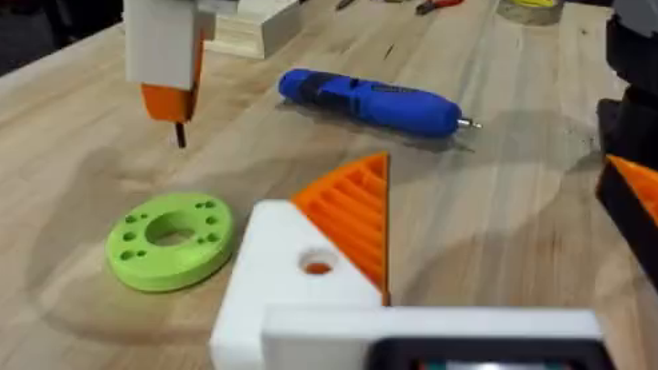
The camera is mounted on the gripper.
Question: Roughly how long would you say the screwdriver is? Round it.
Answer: approximately 0.22 metres

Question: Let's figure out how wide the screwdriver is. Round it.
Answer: approximately 0.05 metres

